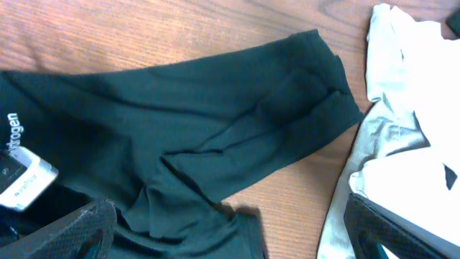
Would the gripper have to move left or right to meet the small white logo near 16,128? left
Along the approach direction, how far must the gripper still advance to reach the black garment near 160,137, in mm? 204 mm
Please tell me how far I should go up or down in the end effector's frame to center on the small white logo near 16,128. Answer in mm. down: 46 mm
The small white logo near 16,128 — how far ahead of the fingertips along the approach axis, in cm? 18.2 cm
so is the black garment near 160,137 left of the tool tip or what yes
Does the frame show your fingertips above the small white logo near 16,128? no
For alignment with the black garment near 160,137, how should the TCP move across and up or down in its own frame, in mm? left: 91 mm and down: 68 mm
